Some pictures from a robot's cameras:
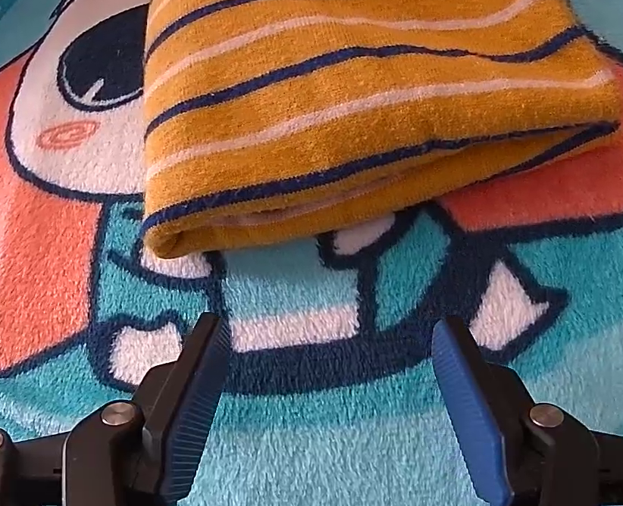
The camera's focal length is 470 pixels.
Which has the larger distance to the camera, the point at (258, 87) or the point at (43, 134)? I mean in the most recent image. point at (43, 134)
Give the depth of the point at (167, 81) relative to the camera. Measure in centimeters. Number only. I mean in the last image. 17.9
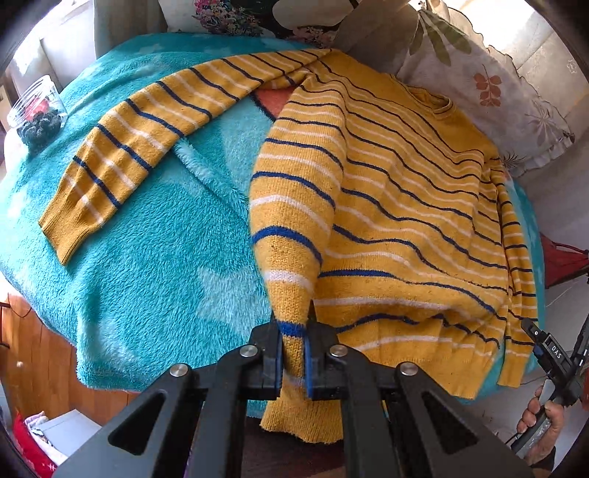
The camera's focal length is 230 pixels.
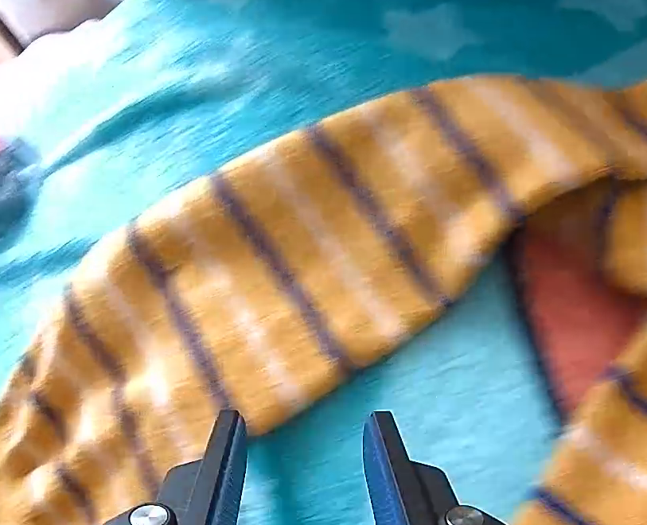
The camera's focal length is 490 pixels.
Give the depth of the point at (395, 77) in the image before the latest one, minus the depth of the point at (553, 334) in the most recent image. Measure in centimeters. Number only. 16.0
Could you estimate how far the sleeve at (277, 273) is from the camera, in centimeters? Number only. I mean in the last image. 18.1
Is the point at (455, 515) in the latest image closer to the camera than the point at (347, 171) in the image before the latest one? Yes
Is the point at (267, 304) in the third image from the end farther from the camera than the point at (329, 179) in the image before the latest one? Yes
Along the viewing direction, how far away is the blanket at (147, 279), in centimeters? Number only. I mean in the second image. 13.8
